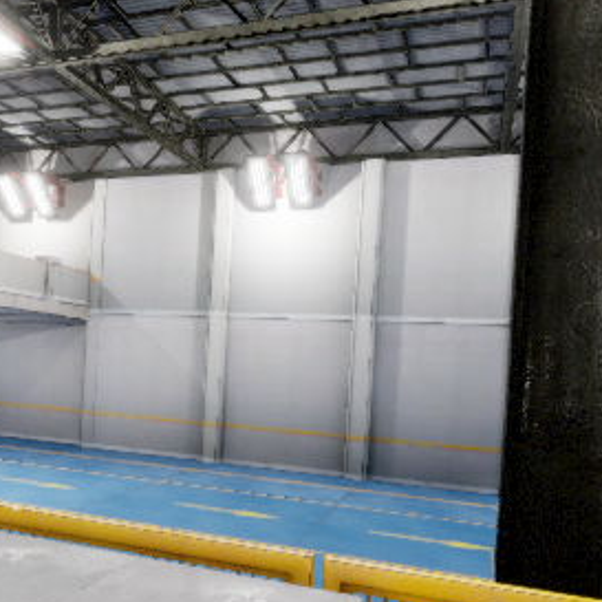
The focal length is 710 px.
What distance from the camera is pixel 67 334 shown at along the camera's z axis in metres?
20.6

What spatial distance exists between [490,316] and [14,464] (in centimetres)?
1195

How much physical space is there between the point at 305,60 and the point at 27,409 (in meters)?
12.9

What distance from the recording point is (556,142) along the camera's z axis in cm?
299

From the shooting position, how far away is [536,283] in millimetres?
2946

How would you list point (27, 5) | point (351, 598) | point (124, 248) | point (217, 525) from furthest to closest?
point (124, 248) → point (27, 5) → point (217, 525) → point (351, 598)

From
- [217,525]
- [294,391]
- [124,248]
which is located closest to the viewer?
[217,525]

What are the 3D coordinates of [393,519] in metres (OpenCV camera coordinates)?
(1.65, 4.17, 13.59)

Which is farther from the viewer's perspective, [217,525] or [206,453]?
[206,453]

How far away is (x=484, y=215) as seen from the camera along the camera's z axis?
1821 cm

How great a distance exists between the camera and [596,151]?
2953 millimetres

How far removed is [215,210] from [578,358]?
17139 mm

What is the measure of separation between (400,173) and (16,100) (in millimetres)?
9873

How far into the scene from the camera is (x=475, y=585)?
6.72ft

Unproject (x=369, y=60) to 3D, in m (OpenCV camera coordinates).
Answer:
(1.23, -4.89, 15.72)

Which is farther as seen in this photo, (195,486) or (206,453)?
(206,453)

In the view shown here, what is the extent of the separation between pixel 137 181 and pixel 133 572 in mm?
19328

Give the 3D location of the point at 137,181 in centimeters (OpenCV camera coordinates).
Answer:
(-482, -340, 2033)

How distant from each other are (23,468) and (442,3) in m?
12.5

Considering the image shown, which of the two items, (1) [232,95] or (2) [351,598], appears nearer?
(2) [351,598]

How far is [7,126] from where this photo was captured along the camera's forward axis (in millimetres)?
19341

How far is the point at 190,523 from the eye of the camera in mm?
11635

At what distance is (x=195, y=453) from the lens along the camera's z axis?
19.2 metres
